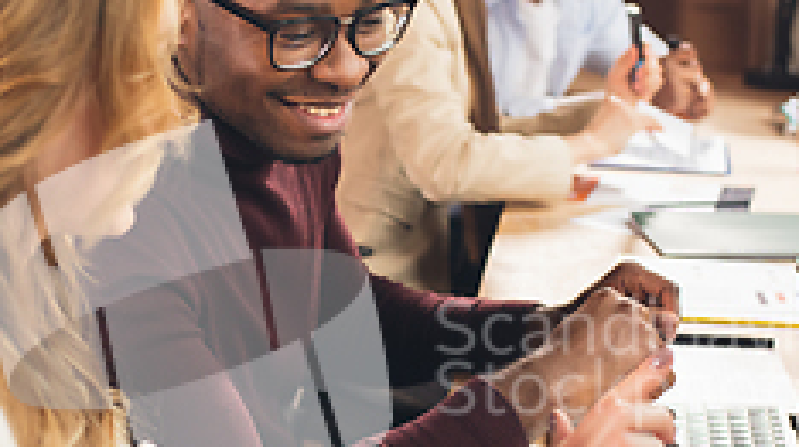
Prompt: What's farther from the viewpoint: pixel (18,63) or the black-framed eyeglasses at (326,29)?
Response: black-framed eyeglasses at (326,29)

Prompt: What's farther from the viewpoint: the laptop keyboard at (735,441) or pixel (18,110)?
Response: laptop keyboard at (735,441)

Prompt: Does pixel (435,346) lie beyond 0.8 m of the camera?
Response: Yes.

